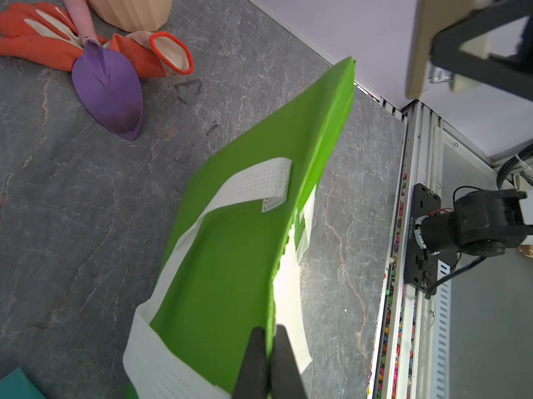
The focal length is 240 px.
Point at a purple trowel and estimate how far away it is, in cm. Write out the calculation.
Pixel: (109, 94)
Opposite edges: (73, 84), (124, 56)
Size in the image = sqrt((124 - 73)^2 + (84 - 56)^2) = 58 px
Physical size: about 6.6 cm
Distance = focal length * physical size / size in the image = 240 * 6.6 / 58 = 27.3 cm
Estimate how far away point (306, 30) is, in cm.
48.4
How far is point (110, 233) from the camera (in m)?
0.266
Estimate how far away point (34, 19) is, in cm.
26.9
